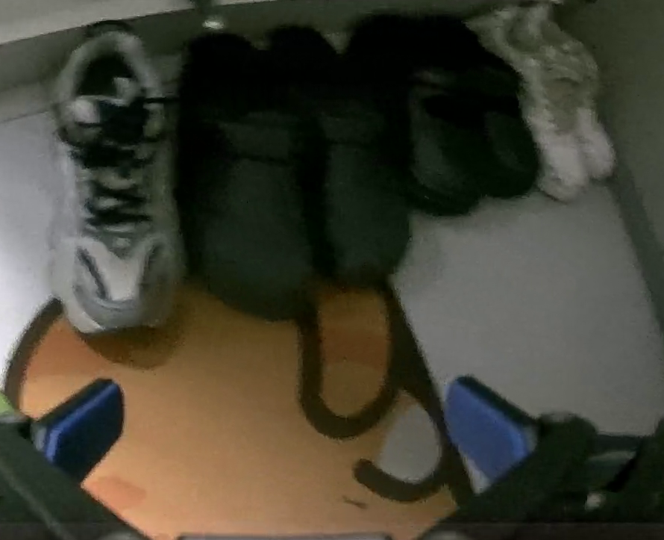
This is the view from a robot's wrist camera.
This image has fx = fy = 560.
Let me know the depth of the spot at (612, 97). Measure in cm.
Roughly 79.4 centimetres.
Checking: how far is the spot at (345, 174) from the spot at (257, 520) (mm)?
Roughly 317 millimetres.
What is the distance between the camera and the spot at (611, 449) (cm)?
Roughly 9.1 centimetres.
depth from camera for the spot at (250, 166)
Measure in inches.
Roughly 17.4 inches.
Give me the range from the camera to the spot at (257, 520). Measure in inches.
Roughly 17.7 inches.
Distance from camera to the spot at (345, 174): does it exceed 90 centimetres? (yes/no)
No.
